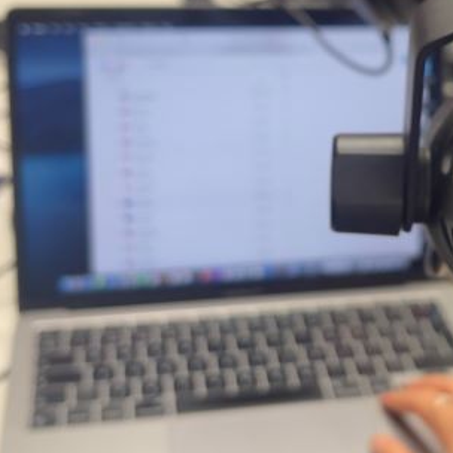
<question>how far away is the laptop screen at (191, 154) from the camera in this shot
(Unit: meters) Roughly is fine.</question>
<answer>1.08m</answer>
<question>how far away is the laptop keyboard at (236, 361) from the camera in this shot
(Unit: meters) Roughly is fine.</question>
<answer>1.03m</answer>
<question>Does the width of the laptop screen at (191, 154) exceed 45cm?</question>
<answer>no</answer>
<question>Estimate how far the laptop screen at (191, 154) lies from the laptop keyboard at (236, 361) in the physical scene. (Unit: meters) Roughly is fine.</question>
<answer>0.15m</answer>
